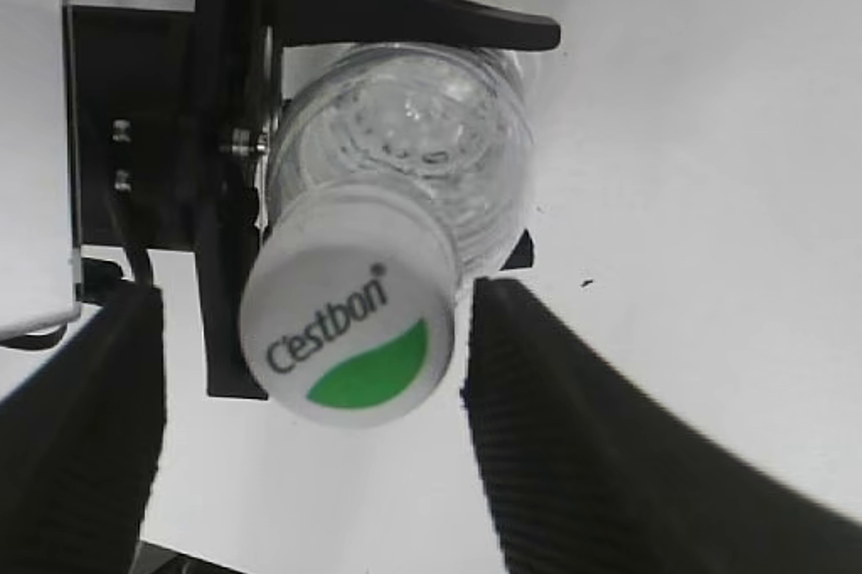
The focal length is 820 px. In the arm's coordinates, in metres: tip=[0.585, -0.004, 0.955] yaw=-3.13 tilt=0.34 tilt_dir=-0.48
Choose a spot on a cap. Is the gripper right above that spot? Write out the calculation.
Cap: at (349, 324)
Where the gripper would land: (319, 342)
Offset right in the image ~ 0.004 m
Offset up in the image ~ 0.004 m
Image right, in the arm's axes = (cos(yaw), sin(yaw)) = (cos(-3.13), sin(-3.13)) = (-1.000, -0.012)
Image up, in the arm's axes = (-sin(yaw), cos(yaw)) = (0.012, -1.000)
Move = offset right * image right + offset up * image up = 0.004 * (-1.000, -0.012) + 0.004 * (0.012, -1.000) = (-0.004, -0.004) m
Target = tip + move = (0.585, -0.004) + (-0.004, -0.004) = (0.581, -0.008) m
Distance to move = sqrt((-0.004)**2 + (-0.004)**2) = 0.006 m
Lined up (within 0.02 m)? 0.006 < 0.02, so yes
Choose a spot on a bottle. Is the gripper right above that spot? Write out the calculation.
Bottle: at (416, 142)
Where the gripper would land: (319, 342)
Offset right in the image ~ 0.002 m
Offset up in the image ~ 0.015 m
Image right, in the arm's axes = (cos(yaw), sin(yaw)) = (cos(-3.13), sin(-3.13)) = (-1.000, -0.012)
Image up, in the arm's axes = (-sin(yaw), cos(yaw)) = (0.012, -1.000)
Move = offset right * image right + offset up * image up = 0.002 * (-1.000, -0.012) + 0.015 * (0.012, -1.000) = (-0.002, -0.015) m
Target = tip + move = (0.585, -0.004) + (-0.002, -0.015) = (0.583, -0.019) m
Distance to move = sqrt((-0.002)**2 + (-0.015)**2) = 0.015 m
Lined up (within 0.02 m)? 0.015 < 0.02, so yes
